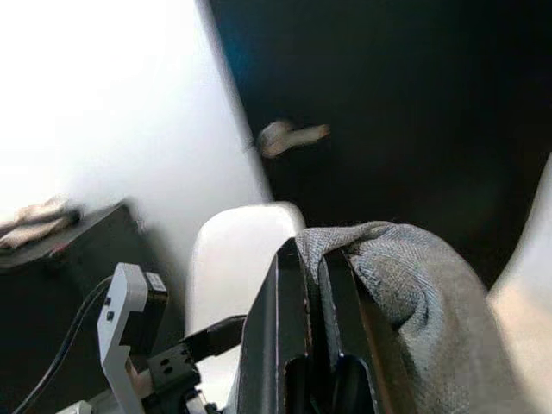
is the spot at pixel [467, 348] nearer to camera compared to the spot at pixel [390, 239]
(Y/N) Y
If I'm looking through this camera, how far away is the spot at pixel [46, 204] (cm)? The spot at pixel [46, 204] sits about 87.6 cm away.
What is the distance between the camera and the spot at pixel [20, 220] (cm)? Around 82.5 cm.
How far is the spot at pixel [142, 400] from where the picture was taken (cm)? 18.6 cm, roughly.
